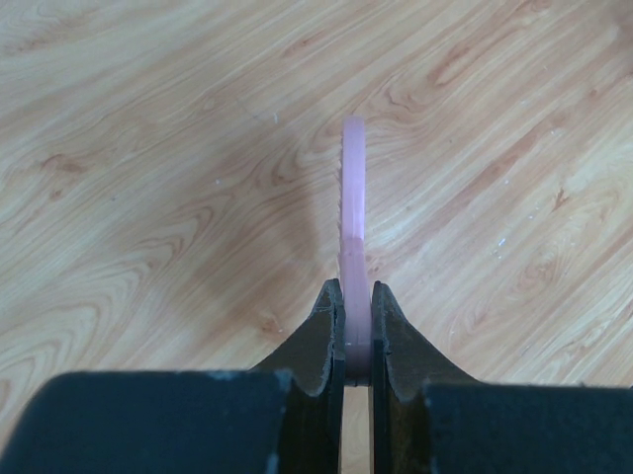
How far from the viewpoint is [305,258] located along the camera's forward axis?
0.331 meters

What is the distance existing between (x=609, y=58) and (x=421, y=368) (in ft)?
1.489

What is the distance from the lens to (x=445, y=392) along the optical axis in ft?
0.106

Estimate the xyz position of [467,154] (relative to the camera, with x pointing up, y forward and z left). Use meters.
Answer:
(0.071, 0.357, -0.130)

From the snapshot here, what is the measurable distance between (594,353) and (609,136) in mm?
211

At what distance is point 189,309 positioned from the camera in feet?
1.035

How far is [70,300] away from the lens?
0.990 feet

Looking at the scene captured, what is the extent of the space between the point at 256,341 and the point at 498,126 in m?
0.272

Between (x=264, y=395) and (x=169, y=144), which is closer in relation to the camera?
(x=264, y=395)

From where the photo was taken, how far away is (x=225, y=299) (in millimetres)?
320

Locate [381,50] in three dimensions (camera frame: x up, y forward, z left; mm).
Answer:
(150, 342, -53)

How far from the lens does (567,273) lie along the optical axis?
0.377m

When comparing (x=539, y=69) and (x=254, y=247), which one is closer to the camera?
(x=254, y=247)

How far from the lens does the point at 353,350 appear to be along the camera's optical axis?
0.094 m

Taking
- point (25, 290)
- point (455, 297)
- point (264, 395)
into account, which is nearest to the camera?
point (264, 395)

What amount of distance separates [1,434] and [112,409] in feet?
1.113

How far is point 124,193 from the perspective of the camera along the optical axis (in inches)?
12.10

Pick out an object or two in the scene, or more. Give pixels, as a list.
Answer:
- brush [354, 197]
